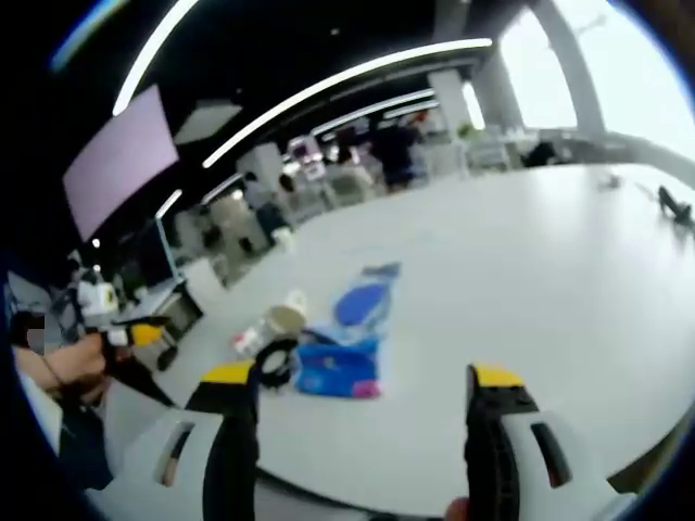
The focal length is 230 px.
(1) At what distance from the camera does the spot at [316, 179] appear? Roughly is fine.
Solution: 352 cm
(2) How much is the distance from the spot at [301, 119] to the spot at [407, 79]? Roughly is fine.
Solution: 262 cm
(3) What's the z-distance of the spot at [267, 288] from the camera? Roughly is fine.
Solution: 67 cm
